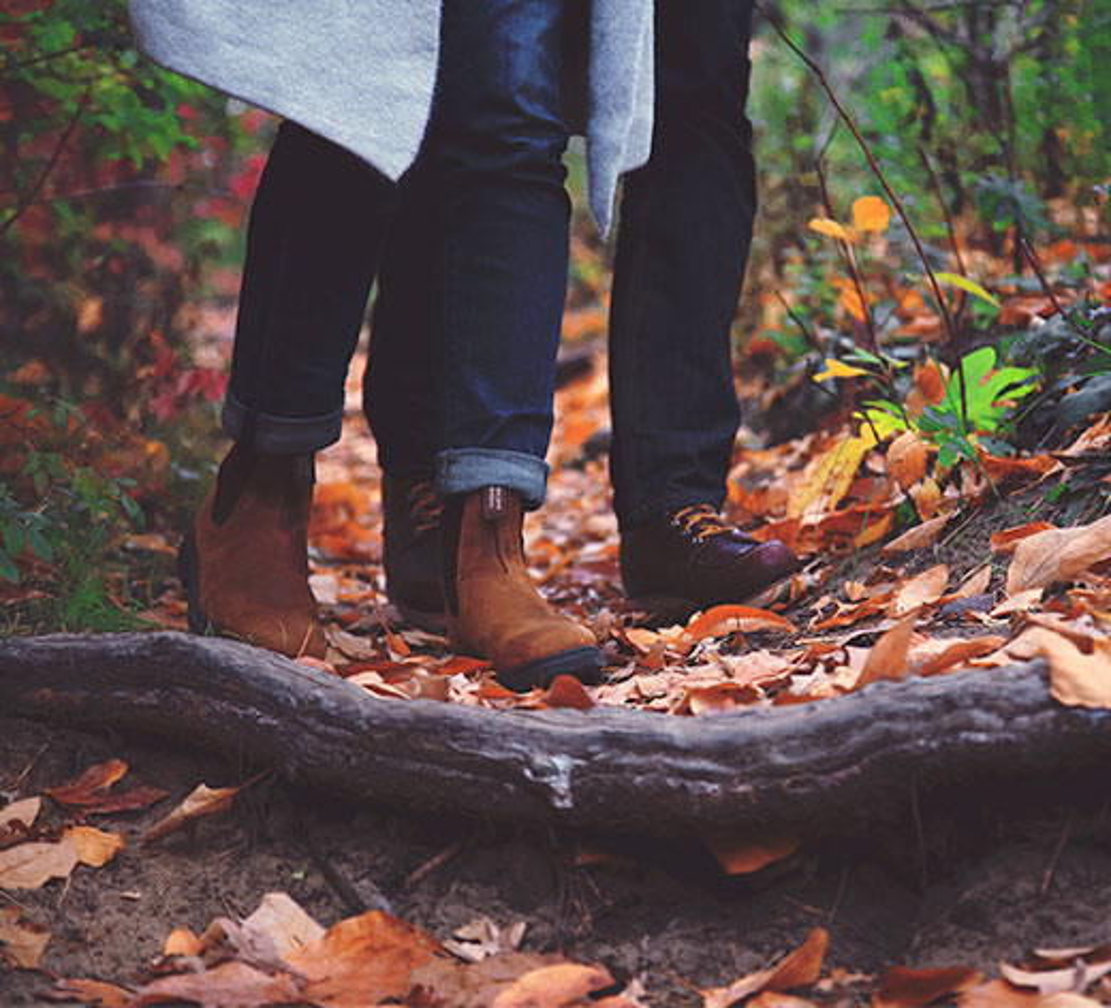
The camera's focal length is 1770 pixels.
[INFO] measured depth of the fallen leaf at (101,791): 1.37 m
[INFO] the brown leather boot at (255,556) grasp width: 0.11 m
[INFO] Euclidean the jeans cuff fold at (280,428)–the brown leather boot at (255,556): 0.12 m
